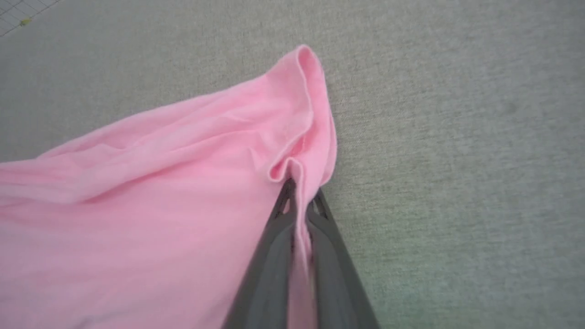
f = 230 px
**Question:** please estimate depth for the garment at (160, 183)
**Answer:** 12.7 cm from the camera.

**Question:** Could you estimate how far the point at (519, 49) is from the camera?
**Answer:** It's about 10.6 cm away.

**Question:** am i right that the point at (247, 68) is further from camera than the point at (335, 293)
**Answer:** yes

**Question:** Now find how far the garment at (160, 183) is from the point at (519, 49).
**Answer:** 19.8 cm or so.

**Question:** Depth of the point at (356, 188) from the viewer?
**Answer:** 11.1 cm or so.

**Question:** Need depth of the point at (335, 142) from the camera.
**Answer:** Approximately 11.0 cm.

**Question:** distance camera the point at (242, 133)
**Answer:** Maybe 12.1 cm.

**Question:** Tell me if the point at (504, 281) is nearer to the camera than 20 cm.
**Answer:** yes

